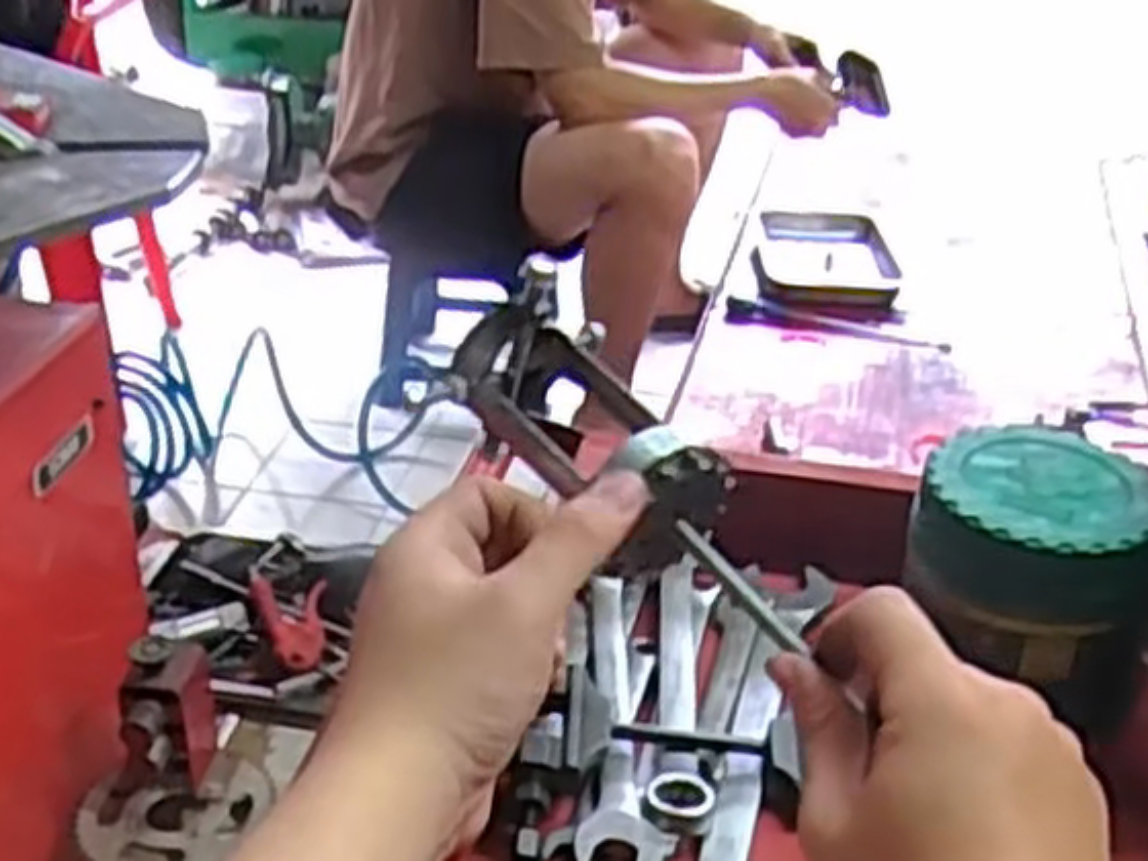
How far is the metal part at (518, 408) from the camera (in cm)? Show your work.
Edge pixels: (478, 322), (691, 551)
Real span ≈ 11.8 cm
Span in the image = sqrt((691 - 478)^2 + (551 - 322)^2) = 313 px
Focal length ≈ 1460 px
Depth = focal length * real span / span in the image = 1460 * 11.8 / 313 = 55.0 cm
